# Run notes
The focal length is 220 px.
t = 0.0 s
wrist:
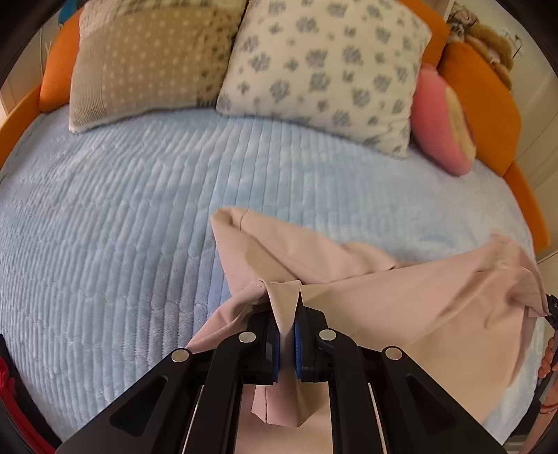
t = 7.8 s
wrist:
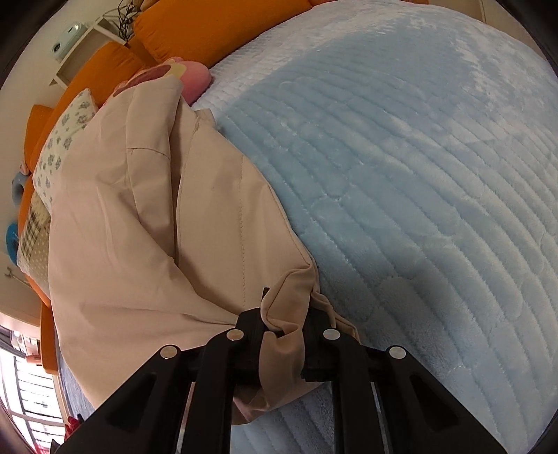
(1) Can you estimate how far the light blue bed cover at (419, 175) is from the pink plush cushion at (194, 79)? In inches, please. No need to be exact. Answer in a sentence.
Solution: The distance of the pink plush cushion at (194, 79) from the light blue bed cover at (419, 175) is about 22 inches.
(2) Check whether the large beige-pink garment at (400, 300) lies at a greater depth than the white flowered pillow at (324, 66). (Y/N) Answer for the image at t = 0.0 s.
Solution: N
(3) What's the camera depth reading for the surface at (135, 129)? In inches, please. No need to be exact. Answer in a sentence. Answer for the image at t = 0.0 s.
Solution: Relative to the camera, the surface at (135, 129) sits at a depth of 12 inches.
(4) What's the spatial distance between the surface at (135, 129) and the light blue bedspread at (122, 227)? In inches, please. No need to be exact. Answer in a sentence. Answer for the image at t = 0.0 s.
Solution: Between the surface at (135, 129) and the light blue bedspread at (122, 227), the distance is 9 inches.
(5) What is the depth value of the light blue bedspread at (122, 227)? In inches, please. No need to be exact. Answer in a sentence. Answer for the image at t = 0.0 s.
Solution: In camera coordinates, the light blue bedspread at (122, 227) has a depth of 9 inches.
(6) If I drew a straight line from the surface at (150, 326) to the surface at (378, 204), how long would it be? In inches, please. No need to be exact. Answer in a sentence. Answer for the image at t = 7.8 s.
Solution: From the surface at (150, 326) to the surface at (378, 204) it is 6 inches.
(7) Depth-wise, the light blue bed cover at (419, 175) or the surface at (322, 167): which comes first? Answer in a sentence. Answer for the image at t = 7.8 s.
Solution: Out of the light blue bed cover at (419, 175) and the surface at (322, 167), closest to the camera is the light blue bed cover at (419, 175).
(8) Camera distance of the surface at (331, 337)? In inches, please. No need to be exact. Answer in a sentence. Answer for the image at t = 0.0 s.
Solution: Looking through the camera, the surface at (331, 337) is about 3 inches away.
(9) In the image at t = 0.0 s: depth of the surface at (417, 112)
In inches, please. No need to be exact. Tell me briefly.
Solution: The depth of the surface at (417, 112) is 13 inches.
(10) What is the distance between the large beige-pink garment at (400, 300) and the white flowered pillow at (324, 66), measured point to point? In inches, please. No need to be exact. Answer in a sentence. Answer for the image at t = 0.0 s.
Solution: The straight-line distance between the large beige-pink garment at (400, 300) and the white flowered pillow at (324, 66) is 13 inches.
